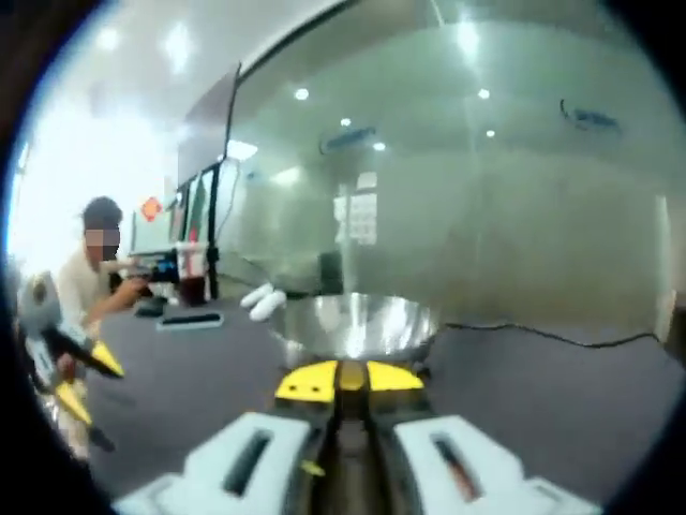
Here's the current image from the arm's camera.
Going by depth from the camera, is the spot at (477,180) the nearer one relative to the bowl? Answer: Nope.
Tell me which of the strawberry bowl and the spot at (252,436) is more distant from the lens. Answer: No strawberry bowl in view, so I can't say.
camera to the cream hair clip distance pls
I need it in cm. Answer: This image doesn't seem to have a cream hair clip in it.
